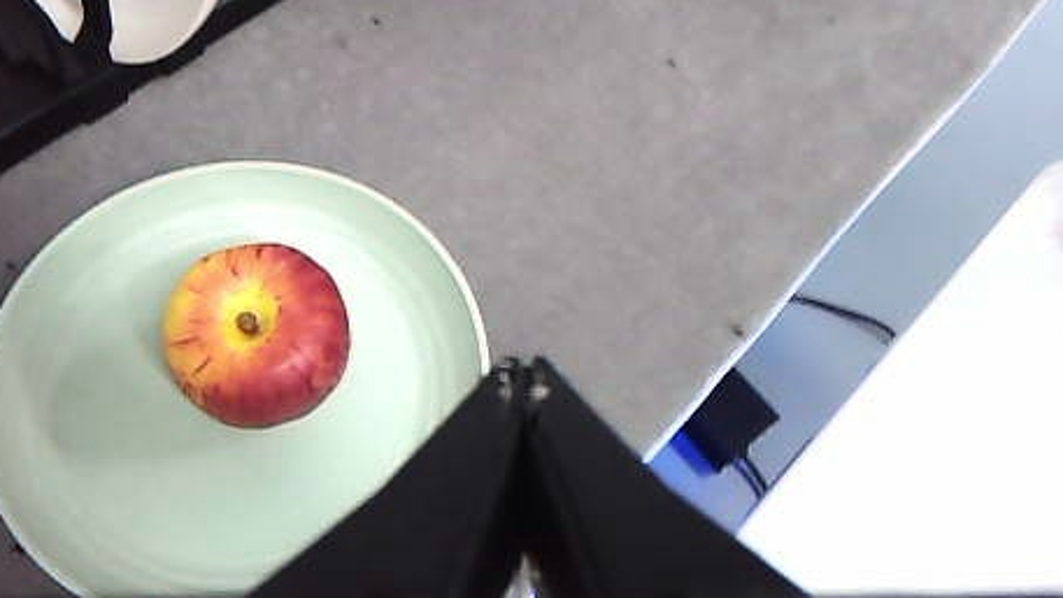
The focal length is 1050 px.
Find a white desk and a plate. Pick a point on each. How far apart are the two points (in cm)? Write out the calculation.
White desk: pixel (996, 436), depth ≈ 50.3 cm
Plate: pixel (89, 485), depth ≈ 41.6 cm
Offset in the image plane ≈ 39.4 cm
Depth offset = 50.3 - 41.6 = 8.7 cm
Total distance = √(offset in the image plane² + depth offset²) = √(39.4² + 8.7²) = 40.3 cm
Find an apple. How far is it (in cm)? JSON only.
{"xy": [254, 333], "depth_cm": 39.7}
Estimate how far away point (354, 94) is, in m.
0.539
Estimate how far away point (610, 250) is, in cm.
51.9
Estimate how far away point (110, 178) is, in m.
0.491
